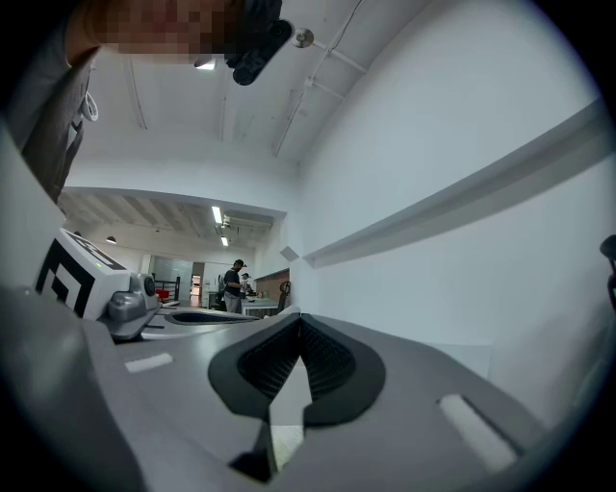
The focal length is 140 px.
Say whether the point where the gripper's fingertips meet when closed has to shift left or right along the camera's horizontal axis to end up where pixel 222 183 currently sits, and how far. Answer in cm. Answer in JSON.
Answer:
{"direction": "left", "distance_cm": 116.5}

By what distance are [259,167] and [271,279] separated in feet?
10.20

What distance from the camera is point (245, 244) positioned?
6.34 meters

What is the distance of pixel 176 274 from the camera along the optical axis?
5.74 meters

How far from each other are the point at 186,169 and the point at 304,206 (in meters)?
1.80

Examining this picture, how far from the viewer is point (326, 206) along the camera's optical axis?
1.44 metres

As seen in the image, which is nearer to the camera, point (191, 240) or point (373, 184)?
point (373, 184)

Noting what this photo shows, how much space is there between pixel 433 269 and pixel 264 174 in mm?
2307

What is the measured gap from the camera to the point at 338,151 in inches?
51.73

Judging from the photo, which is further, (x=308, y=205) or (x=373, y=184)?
(x=308, y=205)

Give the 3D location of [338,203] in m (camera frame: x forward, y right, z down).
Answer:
(1.261, 0.273, -0.363)

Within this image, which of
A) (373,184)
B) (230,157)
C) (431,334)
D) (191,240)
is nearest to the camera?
(431,334)

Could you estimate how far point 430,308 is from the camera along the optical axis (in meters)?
0.61

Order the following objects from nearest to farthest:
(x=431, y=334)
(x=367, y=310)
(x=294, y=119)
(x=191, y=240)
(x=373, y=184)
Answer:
(x=431, y=334) → (x=373, y=184) → (x=367, y=310) → (x=294, y=119) → (x=191, y=240)

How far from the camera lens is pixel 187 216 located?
184.11 inches

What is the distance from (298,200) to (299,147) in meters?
0.87

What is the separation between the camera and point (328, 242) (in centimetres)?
133.3

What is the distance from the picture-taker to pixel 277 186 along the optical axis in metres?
2.11

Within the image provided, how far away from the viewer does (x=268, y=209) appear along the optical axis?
77.30 inches

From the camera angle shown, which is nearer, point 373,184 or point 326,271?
point 373,184

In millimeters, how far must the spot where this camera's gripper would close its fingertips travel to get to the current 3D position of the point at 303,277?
1756

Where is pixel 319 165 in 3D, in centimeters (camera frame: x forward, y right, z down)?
(168.9, 14.1, -97.6)

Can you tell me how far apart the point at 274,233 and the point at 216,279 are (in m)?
4.30

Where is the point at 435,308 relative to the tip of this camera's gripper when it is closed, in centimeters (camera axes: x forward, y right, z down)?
(48.1, 68.6, 29.5)

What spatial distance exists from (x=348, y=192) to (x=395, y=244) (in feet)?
1.81

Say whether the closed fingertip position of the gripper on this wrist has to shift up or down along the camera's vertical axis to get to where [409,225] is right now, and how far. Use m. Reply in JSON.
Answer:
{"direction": "up", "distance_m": 0.167}

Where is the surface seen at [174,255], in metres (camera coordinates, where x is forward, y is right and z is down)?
(5.422, -6.245, 0.542)
